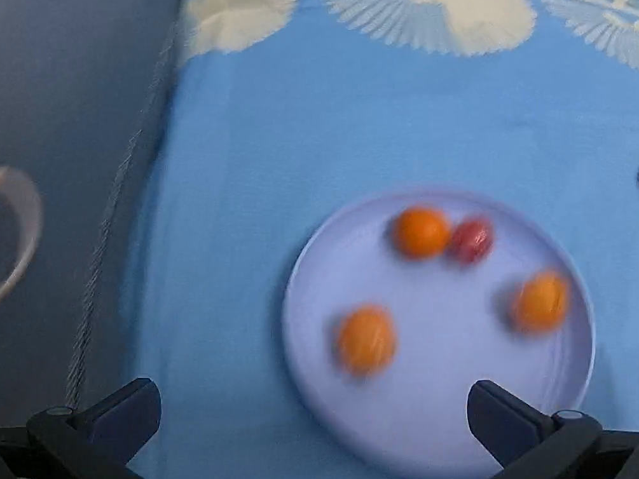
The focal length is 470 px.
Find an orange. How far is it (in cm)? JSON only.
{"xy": [421, 230], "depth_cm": 30.6}
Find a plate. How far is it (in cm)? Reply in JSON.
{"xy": [403, 417], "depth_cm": 26.4}
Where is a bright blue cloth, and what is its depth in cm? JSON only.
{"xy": [308, 121], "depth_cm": 40.5}
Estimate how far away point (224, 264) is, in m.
0.33
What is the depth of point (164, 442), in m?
0.26
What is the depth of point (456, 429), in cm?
25.9
